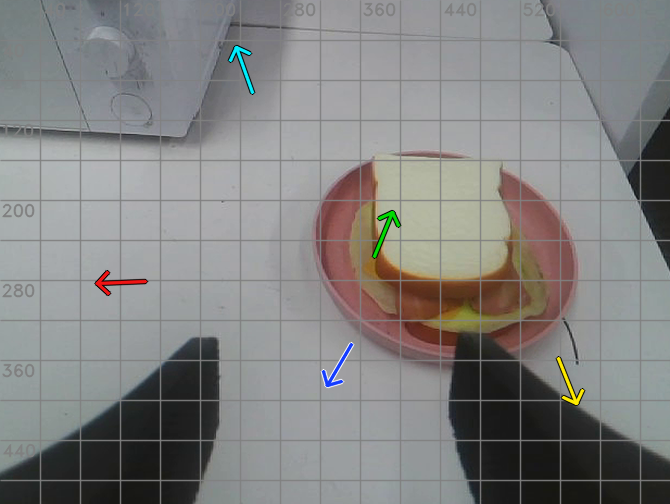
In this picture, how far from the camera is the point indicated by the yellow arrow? 38 cm
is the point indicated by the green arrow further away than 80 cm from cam no
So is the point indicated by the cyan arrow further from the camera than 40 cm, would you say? yes
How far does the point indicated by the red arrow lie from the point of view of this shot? 43 cm
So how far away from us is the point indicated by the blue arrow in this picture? 38 cm
